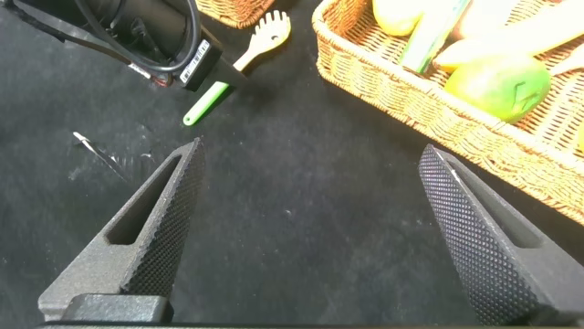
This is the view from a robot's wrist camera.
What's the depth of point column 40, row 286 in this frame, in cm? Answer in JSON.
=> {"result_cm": 30.2}
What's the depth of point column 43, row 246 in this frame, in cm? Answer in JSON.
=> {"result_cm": 31.7}
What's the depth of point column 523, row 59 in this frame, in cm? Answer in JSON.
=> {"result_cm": 24.0}
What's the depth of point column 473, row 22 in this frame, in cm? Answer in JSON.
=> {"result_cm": 29.4}
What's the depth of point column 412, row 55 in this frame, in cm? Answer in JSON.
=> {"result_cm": 29.6}
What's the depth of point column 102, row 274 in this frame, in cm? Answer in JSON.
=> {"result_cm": 7.1}
